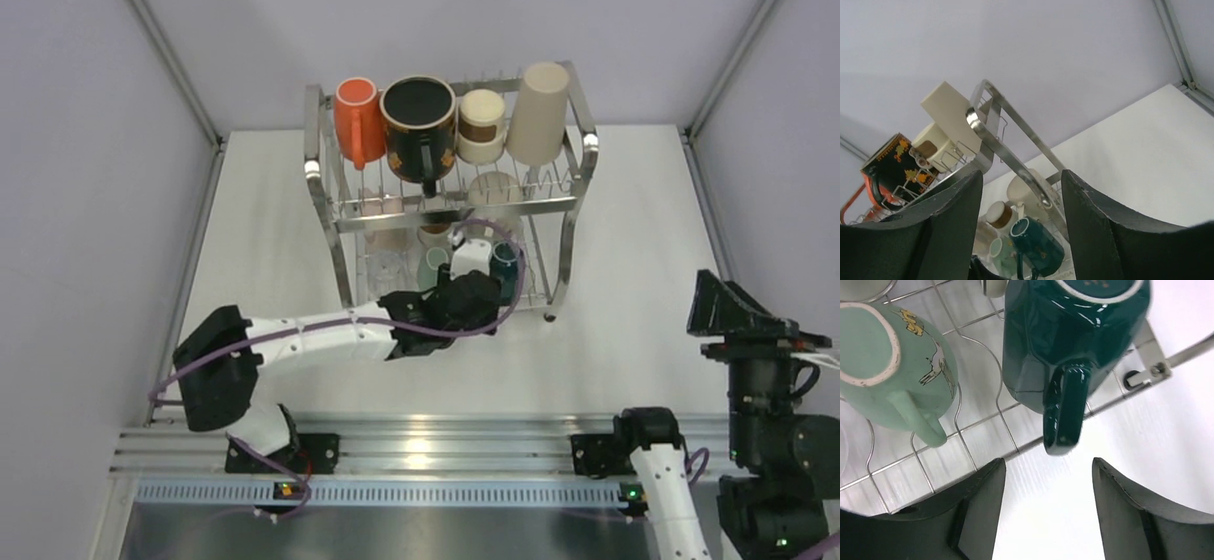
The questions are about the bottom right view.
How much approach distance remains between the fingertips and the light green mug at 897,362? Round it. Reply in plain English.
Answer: The light green mug at 897,362 lies ahead of the gripper tips, along the gripper axis, by 0.04 meters.
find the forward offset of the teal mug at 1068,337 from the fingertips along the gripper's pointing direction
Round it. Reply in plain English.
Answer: Along the tool axis, the teal mug at 1068,337 sits beyond the tool tip by 0.03 meters.
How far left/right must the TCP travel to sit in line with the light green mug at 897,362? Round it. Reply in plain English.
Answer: For the fingers to line up with the light green mug at 897,362, the hand should shift 0.09 meters to the left.
